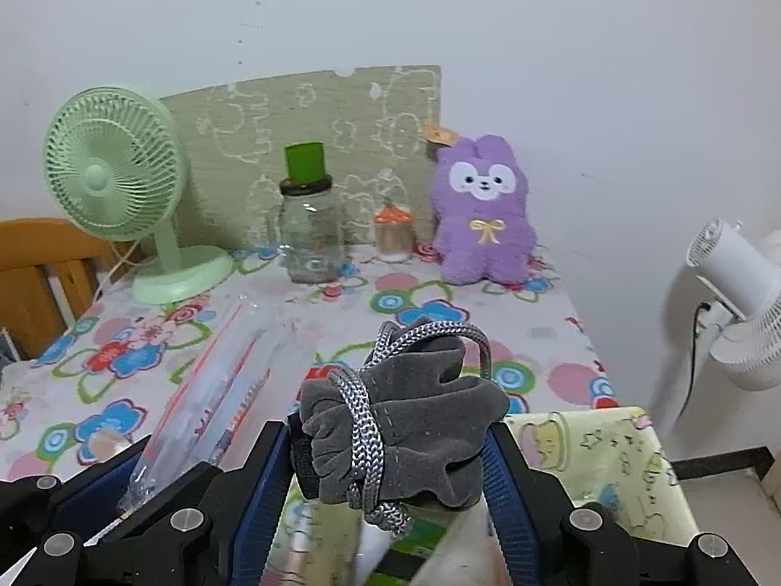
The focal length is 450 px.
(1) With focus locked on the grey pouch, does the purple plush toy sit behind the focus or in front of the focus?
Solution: behind the focus
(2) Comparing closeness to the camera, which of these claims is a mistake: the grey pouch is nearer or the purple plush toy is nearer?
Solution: the purple plush toy is nearer
